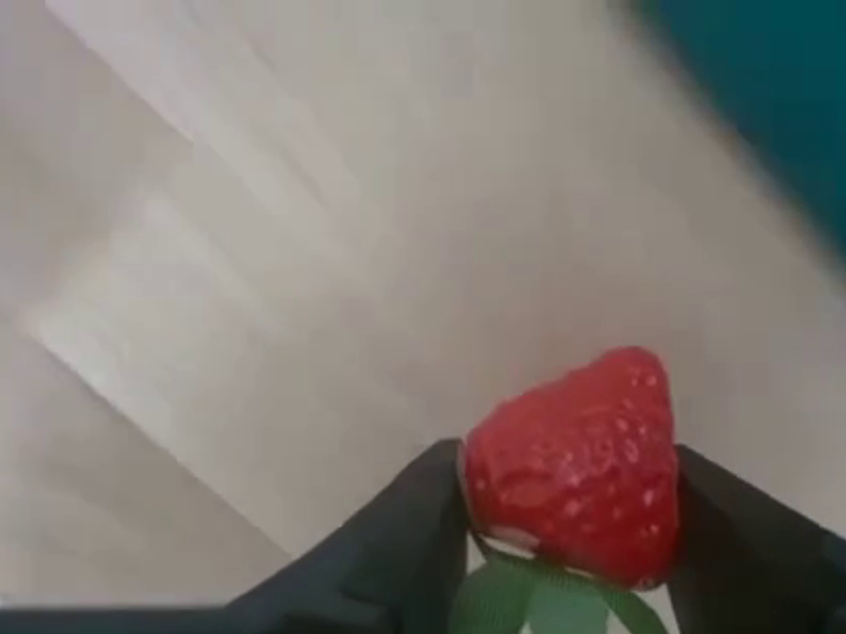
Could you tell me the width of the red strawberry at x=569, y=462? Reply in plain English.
The width of the red strawberry at x=569, y=462 is 2.9 cm.
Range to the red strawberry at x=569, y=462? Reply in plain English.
The camera depth at the red strawberry at x=569, y=462 is 8.7 cm.
